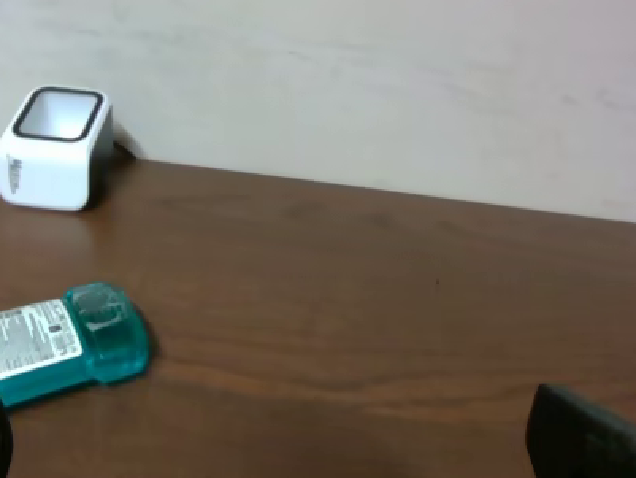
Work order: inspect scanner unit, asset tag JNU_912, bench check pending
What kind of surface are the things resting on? They are resting on a dark brown surface with a wood grain look.
Based on this photo, what's the distance between the point at <609, 294> and the white barcode scanner at pixel <54, 148> in inches? Use a full sentence. Between the point at <609, 294> and the white barcode scanner at pixel <54, 148>, the distance is 20.3 inches.
Which one is deeper in the image, the teal mouthwash bottle at pixel <8, 356> or the white barcode scanner at pixel <54, 148>? Use a full sentence. Of the two, the white barcode scanner at pixel <54, 148> and the teal mouthwash bottle at pixel <8, 356>, the farther is the white barcode scanner.
Distance of the point at <178, 61> from the lens in inches? Use a full sentence. The picture puts the point at <178, 61> at a depth of 21.5 inches.
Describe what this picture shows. A teal bottle with a printed label lies on its side near a white boxy device with a dark-framed window, on a brown wood-look surface against a pale wall.
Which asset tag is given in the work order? JNU_912
Tell me if the point at <56, 304> is nearer to the camera than 20 inches. Write 1 for yes and 0 for no. 1
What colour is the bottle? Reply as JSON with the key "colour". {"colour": "teal"}
